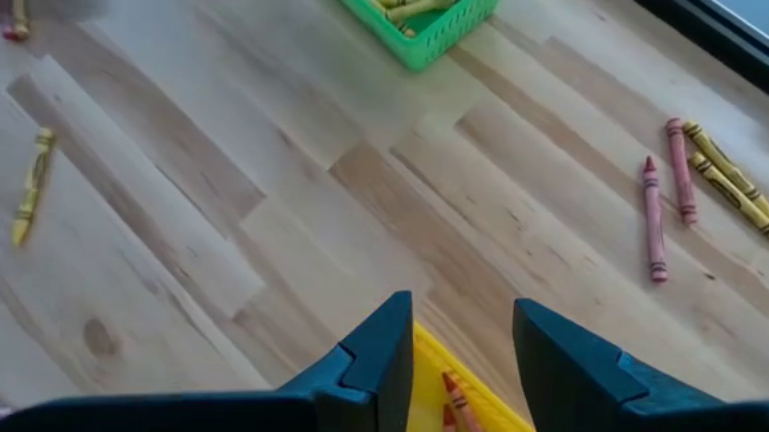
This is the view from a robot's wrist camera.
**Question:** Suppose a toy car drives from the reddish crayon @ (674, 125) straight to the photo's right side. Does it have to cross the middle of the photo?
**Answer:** no

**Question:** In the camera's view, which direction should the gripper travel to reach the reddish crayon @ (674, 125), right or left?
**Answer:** right

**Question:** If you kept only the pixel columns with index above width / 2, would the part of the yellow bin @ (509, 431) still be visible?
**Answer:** yes

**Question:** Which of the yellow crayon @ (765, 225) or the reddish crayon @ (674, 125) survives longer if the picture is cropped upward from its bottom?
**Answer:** the reddish crayon

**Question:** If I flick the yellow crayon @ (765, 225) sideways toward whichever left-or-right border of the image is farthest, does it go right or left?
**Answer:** left

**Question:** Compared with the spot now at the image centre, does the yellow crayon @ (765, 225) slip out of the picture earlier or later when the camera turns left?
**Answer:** earlier

